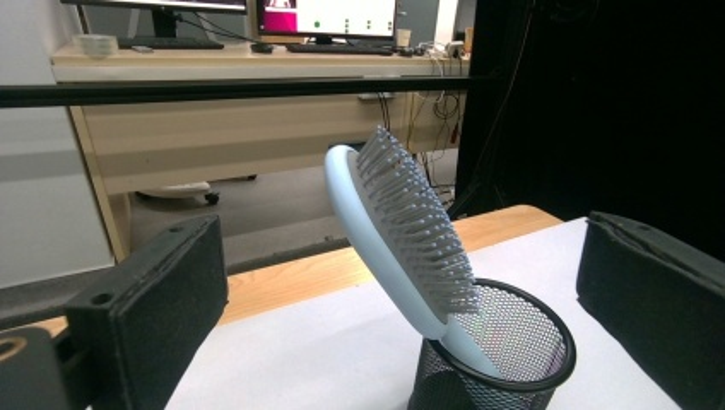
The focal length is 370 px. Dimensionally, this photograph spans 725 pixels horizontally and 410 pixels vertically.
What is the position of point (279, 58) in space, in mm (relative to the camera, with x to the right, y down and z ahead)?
(-284, -497, 1256)

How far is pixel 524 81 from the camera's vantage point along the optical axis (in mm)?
1313

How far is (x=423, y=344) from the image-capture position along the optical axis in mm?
232

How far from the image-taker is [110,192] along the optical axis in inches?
47.01

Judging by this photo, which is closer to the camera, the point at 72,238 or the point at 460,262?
the point at 460,262

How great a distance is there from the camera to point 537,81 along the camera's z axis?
52.57 inches

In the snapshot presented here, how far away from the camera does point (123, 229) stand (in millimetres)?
1380

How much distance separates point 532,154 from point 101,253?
63.32 inches

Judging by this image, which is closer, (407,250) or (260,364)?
(407,250)

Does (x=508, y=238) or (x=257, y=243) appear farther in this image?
(x=257, y=243)

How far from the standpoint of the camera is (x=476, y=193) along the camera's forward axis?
4.843ft

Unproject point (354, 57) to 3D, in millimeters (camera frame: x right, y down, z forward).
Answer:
(-33, -578, 1445)

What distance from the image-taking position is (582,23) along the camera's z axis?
1.247 meters

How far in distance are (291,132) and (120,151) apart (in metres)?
0.555

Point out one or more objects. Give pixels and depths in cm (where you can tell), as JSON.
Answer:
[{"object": "black mesh cup", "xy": [493, 359]}, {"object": "pale blue hairbrush", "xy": [402, 231], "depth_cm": 16.6}]

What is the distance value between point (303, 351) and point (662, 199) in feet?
4.200

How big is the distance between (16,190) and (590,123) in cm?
180.6

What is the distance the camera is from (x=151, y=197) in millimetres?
1838
